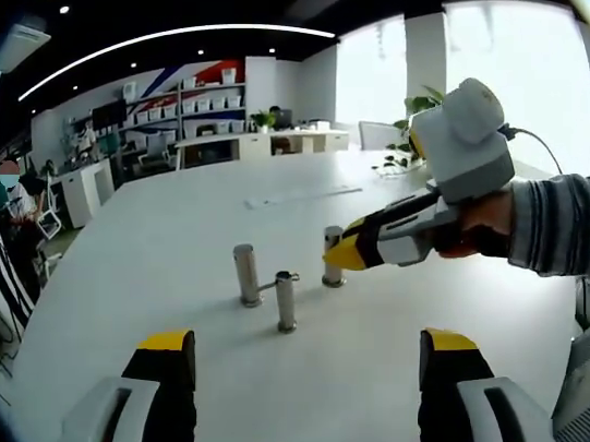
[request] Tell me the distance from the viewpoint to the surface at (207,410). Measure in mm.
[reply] ~119 millimeters
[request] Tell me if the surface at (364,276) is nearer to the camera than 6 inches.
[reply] no
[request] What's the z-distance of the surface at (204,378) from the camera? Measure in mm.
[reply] ~145 millimeters
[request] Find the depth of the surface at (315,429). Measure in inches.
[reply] ~4.3 inches
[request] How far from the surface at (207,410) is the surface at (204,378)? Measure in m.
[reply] ~0.031 meters
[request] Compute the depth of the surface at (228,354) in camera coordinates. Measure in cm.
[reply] ~17.0 centimeters
